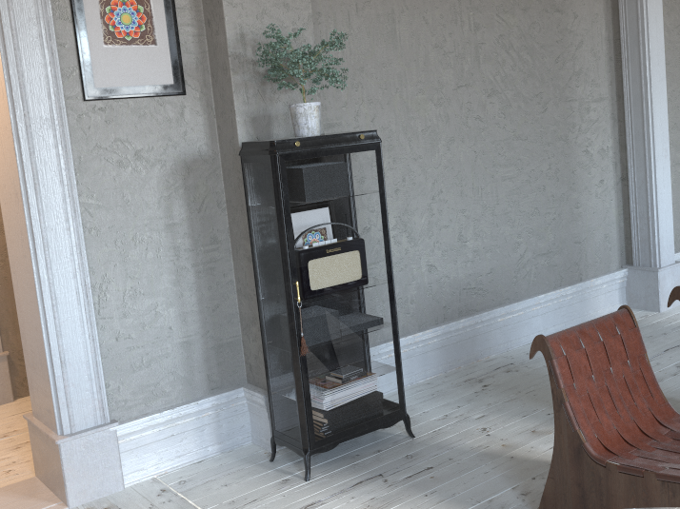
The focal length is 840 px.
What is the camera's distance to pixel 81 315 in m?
3.72

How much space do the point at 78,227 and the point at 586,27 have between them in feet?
11.6

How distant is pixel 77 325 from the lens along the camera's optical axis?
3724 mm

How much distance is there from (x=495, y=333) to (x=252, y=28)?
2.41m

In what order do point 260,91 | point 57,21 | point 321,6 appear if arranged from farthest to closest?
point 321,6 > point 260,91 > point 57,21

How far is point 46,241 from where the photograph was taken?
3.62 metres

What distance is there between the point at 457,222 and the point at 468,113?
645mm

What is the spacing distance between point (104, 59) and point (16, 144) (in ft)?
1.67

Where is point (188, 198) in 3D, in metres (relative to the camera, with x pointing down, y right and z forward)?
(-0.26, -0.69, 3.97)

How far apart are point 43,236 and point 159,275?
0.54 metres

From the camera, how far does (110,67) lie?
371cm

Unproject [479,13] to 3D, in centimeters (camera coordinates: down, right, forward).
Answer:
(-143, 82, 489)

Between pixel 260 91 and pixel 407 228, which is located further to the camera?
pixel 407 228

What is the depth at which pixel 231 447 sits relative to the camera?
417 centimetres

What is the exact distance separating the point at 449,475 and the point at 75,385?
163cm

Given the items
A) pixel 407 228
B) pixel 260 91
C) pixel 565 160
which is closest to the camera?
pixel 260 91

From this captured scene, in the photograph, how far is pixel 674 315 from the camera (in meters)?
5.54

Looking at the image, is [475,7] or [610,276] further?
[610,276]

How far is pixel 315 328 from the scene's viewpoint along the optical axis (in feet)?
12.1

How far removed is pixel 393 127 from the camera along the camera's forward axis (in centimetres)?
460

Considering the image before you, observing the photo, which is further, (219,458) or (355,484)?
(219,458)

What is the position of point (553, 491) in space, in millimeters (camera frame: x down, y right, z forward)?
(857, 772, 3026)

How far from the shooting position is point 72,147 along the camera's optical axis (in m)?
3.66
